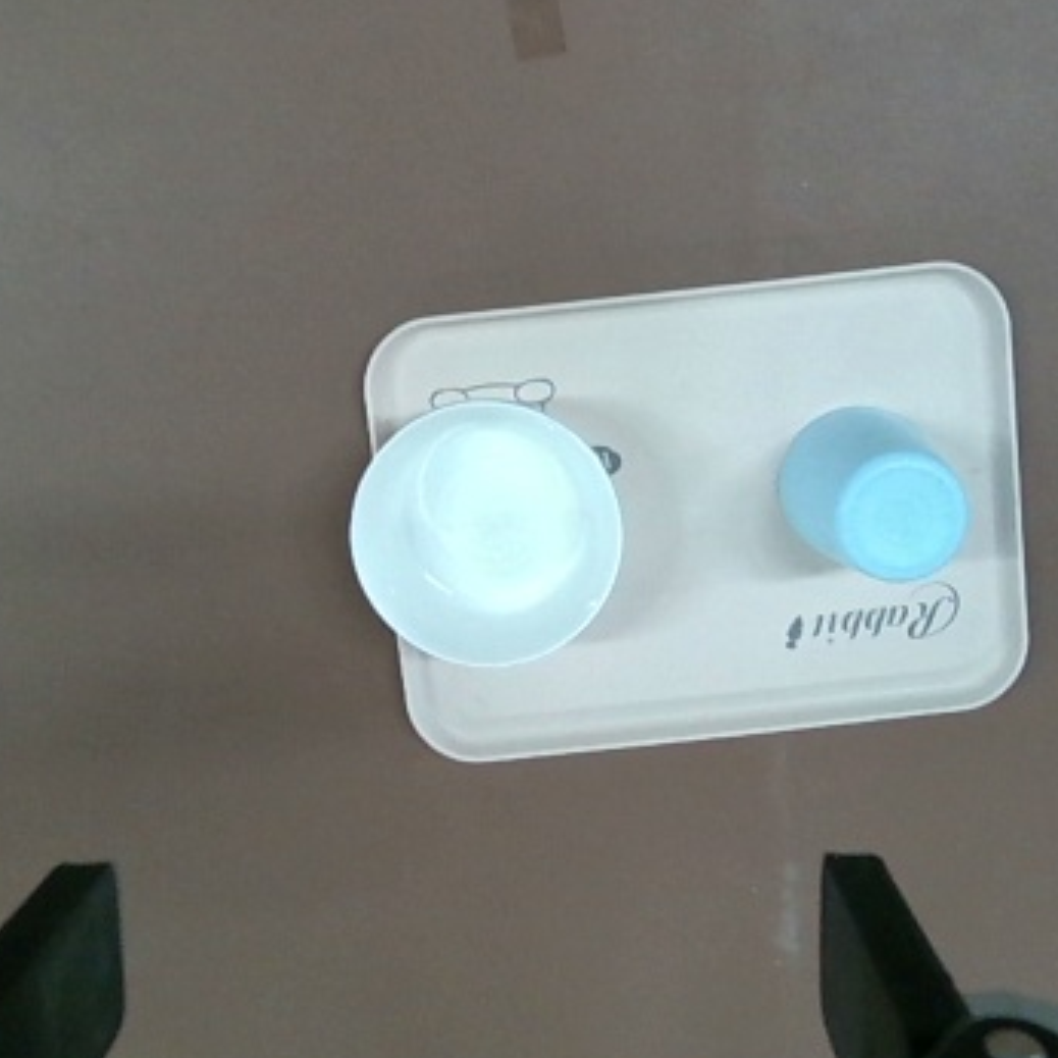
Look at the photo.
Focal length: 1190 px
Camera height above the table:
22 inches
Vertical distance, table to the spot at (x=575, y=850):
0 inches
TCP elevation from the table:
16 inches
